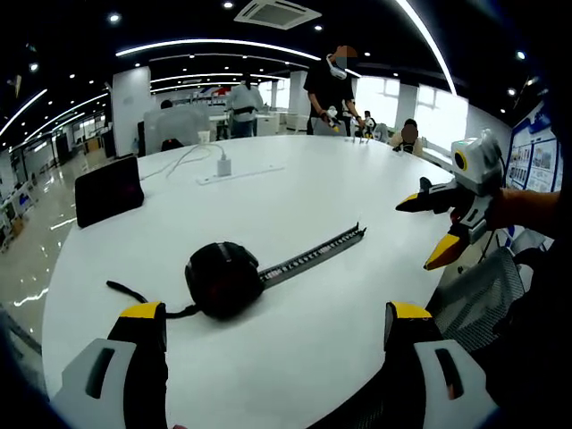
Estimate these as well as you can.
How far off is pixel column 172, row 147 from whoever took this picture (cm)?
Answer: 94.7 cm
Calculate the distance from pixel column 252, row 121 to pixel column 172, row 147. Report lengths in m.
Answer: 2.255 m
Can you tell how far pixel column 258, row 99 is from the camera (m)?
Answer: 2.673 m
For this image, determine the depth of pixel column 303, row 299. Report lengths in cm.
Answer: 24.4 cm
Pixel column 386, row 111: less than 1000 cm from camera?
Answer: yes
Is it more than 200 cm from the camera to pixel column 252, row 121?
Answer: yes
